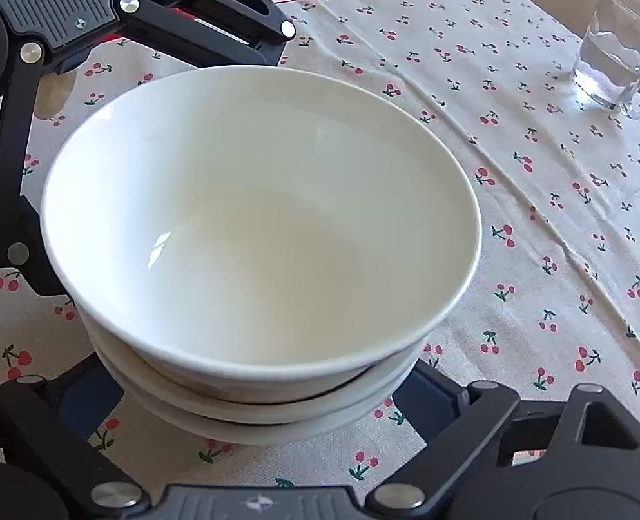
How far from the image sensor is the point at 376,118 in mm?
138

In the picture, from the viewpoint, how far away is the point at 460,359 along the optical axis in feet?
0.66

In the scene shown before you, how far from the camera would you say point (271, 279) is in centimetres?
13.7

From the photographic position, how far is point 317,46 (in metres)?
0.32

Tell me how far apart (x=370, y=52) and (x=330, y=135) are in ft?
0.71

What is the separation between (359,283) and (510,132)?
8.91 inches

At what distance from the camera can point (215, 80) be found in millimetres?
133

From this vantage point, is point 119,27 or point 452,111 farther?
point 452,111

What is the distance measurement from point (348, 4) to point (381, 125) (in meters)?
0.29

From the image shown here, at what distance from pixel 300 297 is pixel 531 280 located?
15.2 cm

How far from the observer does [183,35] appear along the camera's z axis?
0.495 feet

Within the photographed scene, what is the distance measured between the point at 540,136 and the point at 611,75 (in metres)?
0.12

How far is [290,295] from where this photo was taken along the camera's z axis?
13.5 cm

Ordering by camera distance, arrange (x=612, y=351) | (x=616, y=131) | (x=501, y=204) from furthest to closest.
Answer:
(x=616, y=131) > (x=501, y=204) > (x=612, y=351)

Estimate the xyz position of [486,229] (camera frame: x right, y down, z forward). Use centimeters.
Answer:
(9.0, -1.6, 24.8)

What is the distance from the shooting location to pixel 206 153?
0.14 metres

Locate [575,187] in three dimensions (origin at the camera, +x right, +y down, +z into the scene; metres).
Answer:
(0.171, -0.046, 0.285)

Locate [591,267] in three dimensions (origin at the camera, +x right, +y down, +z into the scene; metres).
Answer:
(0.160, 0.005, 0.249)

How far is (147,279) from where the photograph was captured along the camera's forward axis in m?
0.13

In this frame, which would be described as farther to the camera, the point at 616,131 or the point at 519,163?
the point at 616,131

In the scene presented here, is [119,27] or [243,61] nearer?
[119,27]

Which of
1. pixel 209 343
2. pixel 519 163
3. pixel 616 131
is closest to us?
pixel 209 343
